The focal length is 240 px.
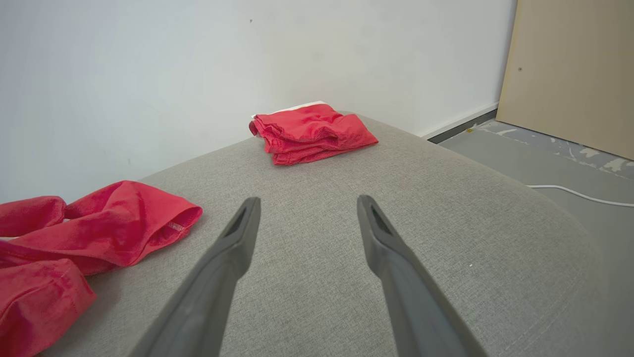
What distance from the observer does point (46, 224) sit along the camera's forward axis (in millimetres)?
226

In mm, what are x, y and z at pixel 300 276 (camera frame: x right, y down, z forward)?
(-13, 84, 204)

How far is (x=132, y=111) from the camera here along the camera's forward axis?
0.516 m

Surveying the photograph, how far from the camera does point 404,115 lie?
0.831 metres

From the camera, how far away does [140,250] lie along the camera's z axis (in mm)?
239

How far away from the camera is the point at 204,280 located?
68 millimetres

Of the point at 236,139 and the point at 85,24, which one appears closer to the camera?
the point at 85,24

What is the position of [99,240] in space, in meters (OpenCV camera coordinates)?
(-0.201, 0.059, 0.218)

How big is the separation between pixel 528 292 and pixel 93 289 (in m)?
0.370

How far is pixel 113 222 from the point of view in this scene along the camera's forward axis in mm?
228

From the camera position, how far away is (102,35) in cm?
44.4

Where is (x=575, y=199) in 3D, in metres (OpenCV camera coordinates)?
(0.733, 0.064, 0.656)

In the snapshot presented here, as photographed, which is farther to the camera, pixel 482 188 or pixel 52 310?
pixel 482 188

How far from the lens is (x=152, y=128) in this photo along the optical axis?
544 mm

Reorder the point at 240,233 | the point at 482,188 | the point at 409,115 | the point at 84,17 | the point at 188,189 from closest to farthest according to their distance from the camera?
1. the point at 240,233
2. the point at 482,188
3. the point at 188,189
4. the point at 84,17
5. the point at 409,115

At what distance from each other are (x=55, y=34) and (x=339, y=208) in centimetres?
60.6

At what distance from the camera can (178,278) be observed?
0.218 metres

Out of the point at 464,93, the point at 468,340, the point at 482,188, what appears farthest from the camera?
the point at 464,93

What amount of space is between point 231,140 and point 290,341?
1.788 ft

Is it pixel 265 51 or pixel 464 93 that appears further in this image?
pixel 464 93

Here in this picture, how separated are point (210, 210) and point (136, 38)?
1.417ft

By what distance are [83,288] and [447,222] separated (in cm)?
31.1

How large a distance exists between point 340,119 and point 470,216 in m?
0.240
